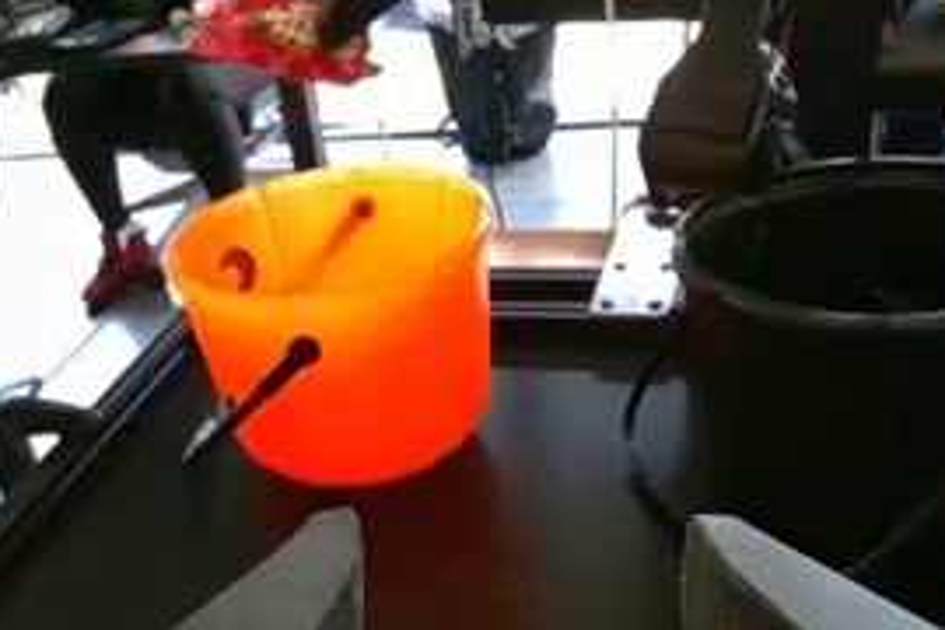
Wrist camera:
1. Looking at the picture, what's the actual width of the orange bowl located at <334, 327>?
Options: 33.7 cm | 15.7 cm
15.7 cm
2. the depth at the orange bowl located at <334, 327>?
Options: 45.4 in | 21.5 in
21.5 in
